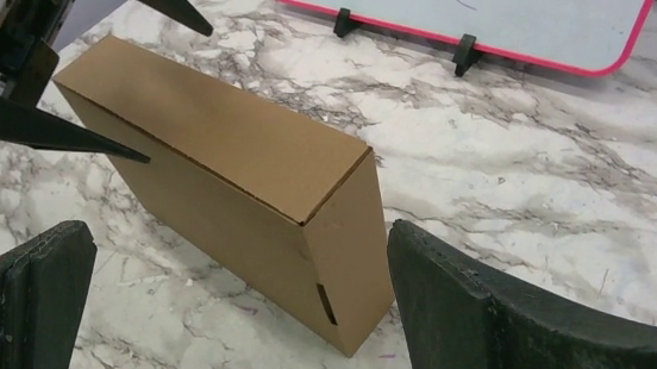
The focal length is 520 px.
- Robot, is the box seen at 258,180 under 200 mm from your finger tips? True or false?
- True
